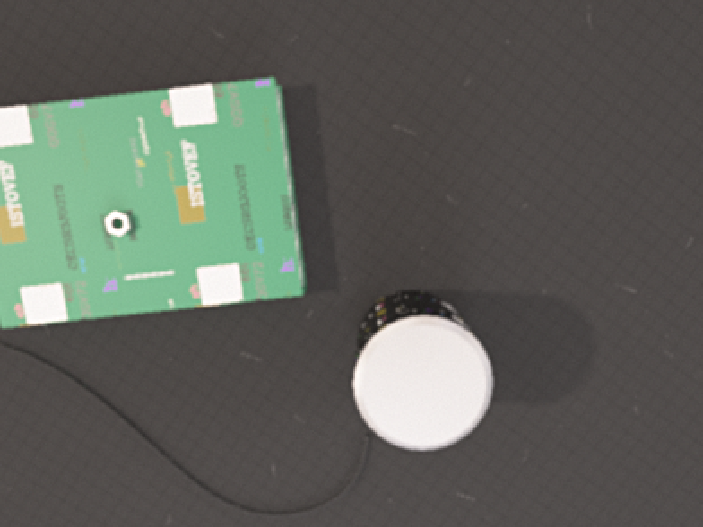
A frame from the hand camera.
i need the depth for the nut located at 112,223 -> 41.4 cm
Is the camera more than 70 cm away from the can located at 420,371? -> no
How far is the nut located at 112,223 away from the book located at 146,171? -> 3.9 cm
